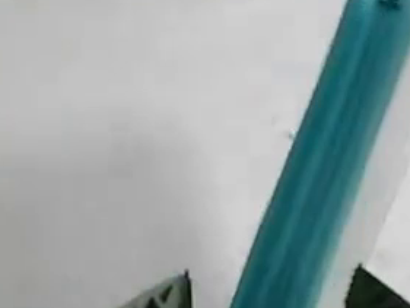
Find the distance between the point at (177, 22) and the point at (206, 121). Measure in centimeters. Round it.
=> 9 cm
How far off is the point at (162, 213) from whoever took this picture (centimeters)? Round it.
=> 37 cm
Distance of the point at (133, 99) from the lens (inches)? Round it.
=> 16 in
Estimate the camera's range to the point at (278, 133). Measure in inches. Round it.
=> 16 in
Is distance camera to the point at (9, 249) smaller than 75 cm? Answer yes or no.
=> Yes
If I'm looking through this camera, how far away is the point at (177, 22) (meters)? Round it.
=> 0.46 m
